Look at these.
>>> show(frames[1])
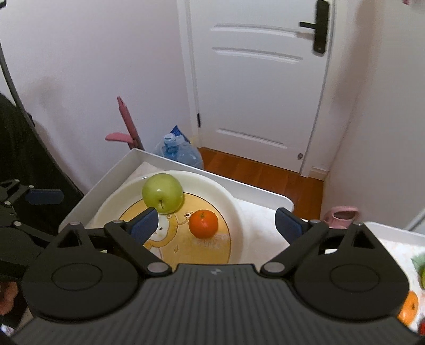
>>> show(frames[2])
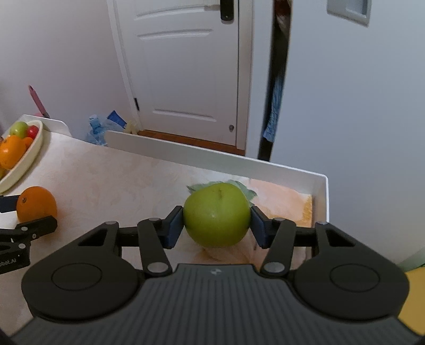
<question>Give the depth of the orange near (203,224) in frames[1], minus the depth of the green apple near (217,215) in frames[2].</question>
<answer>0.107 m</answer>
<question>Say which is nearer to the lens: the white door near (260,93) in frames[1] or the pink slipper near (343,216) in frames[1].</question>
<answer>the pink slipper</answer>
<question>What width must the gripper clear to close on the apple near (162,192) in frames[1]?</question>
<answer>0.053 m</answer>
